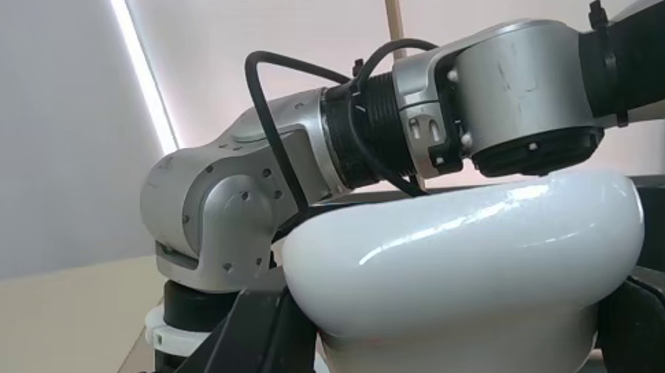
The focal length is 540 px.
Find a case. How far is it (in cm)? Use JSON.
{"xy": [464, 287], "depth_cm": 7.7}
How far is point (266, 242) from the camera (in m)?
0.258
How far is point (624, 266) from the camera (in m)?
0.078
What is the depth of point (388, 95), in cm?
26.3
